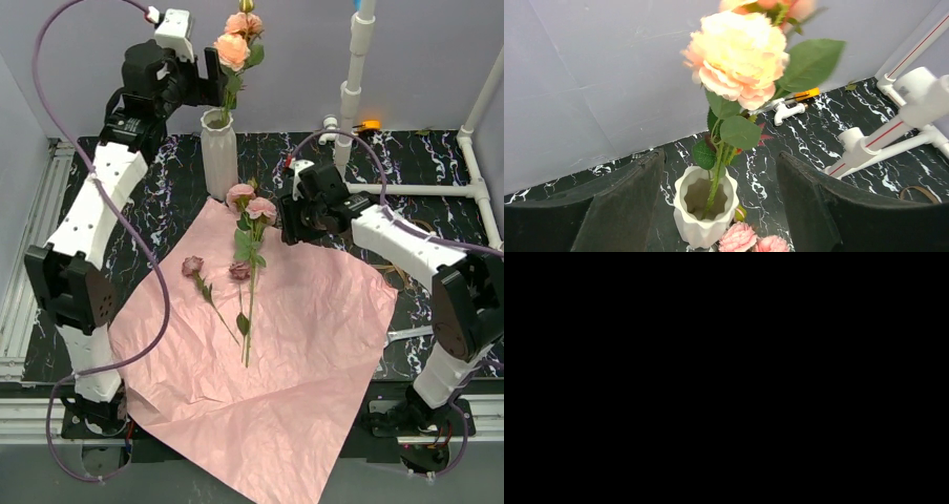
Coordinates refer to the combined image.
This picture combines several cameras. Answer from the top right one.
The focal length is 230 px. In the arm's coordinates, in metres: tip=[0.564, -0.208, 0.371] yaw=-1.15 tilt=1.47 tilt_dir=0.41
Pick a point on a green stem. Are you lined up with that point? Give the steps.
Green stem: pixel (715, 179)
Going straight down, the gripper lands at: (701, 236)
Offset right in the picture ≈ 0.006 m
Offset up in the picture ≈ 0.024 m
Picture right, in the arm's axes = (cos(yaw), sin(yaw)) = (cos(-1.15), sin(-1.15)) = (0.408, -0.913)
Picture up, in the arm's axes = (-sin(yaw), cos(yaw)) = (0.913, 0.408)
Move = offset right × picture right + offset up × picture up = 0.006 × (0.408, -0.913) + 0.024 × (0.913, 0.408) = (0.024, 0.004) m
Target = tip + move = (0.564, -0.208) + (0.024, 0.004) = (0.588, -0.204) m
Length of the move = √(0.024² + 0.004²) = 0.024 m
Lined up (within 0.02 m)? 0.024 ≥ 0.02, so no
